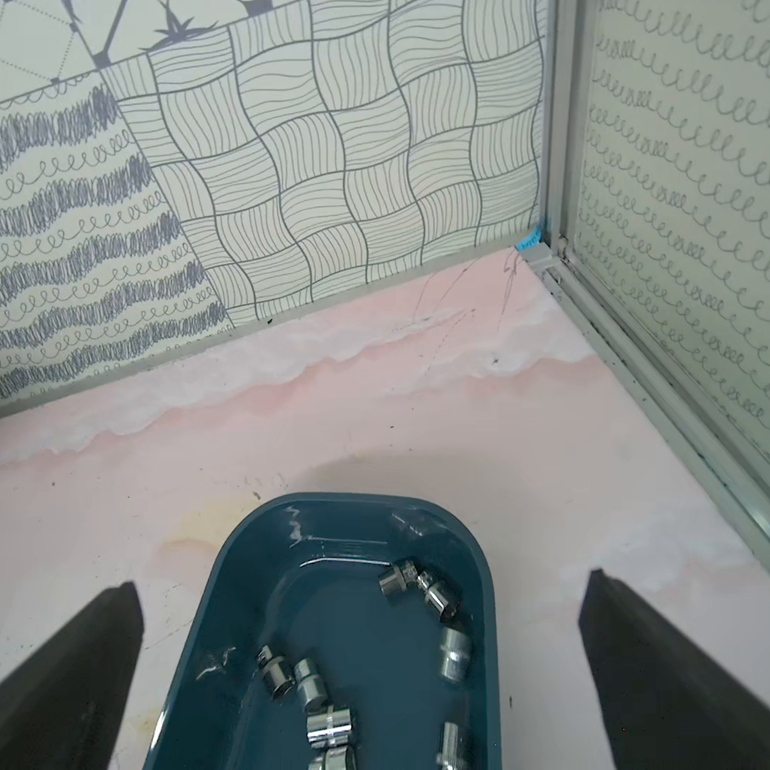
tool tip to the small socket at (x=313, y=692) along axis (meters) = 0.105
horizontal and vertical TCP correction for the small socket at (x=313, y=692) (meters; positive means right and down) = (-0.027, 0.219)
